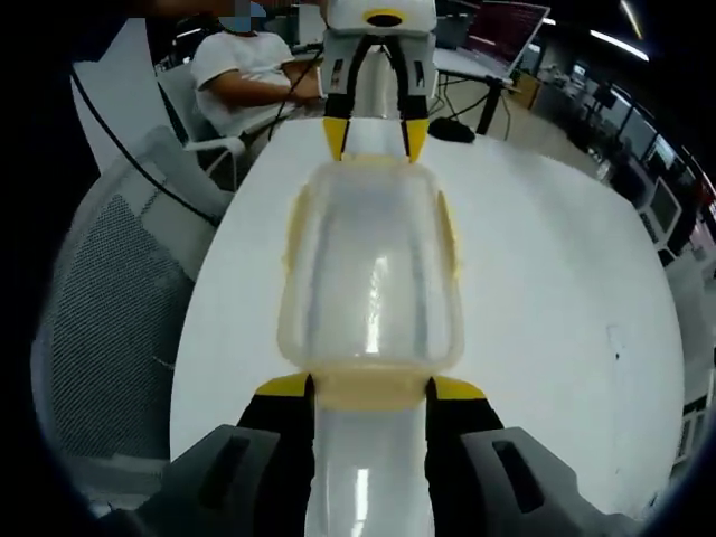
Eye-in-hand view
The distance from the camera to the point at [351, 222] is 20 centimetres.
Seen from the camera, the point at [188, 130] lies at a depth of 55 centimetres.
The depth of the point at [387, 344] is 17 centimetres.
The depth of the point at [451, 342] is 20 centimetres.
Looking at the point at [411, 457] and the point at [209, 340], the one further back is the point at [209, 340].
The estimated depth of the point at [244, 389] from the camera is 18 centimetres.
